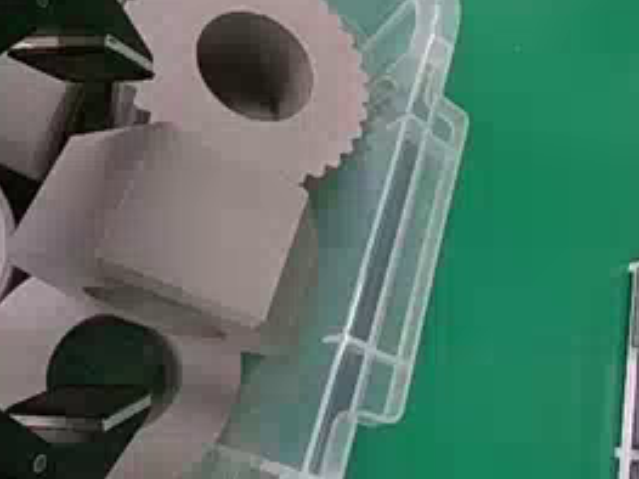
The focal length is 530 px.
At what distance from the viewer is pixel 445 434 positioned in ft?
1.109

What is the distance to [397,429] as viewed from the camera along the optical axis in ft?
1.072

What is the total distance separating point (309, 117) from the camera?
0.228 metres

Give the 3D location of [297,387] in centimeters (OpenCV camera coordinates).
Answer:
(-0.7, 5.3, 19.0)

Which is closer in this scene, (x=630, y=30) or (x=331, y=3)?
(x=331, y=3)

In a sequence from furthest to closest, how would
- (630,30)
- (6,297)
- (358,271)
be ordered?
(630,30), (6,297), (358,271)

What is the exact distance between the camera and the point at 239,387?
24.2 cm

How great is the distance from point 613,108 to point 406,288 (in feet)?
1.404

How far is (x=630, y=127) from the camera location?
1.625ft

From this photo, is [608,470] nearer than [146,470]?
No

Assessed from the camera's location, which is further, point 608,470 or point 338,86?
point 608,470

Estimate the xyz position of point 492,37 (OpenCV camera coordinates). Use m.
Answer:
(0.153, -0.179, 0.447)

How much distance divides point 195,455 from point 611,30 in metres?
0.564

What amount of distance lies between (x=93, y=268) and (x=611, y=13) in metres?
0.592

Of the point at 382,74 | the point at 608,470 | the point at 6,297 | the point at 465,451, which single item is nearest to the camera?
the point at 6,297

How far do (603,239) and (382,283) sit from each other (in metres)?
0.344

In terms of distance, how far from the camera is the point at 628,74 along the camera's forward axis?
51.6 cm

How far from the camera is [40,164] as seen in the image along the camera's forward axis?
0.743ft

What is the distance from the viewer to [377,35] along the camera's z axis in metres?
0.267

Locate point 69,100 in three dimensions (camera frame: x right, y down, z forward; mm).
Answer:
(-102, -57, 229)

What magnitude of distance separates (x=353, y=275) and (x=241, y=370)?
0.092 metres

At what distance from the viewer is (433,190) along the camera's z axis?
0.677 feet

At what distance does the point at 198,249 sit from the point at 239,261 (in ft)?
0.041
